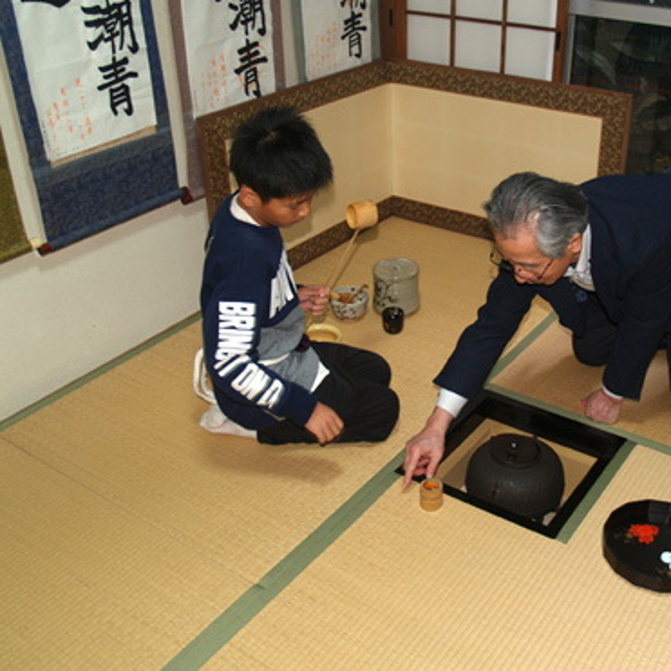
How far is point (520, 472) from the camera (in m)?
2.381
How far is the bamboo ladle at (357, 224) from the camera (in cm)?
335.7
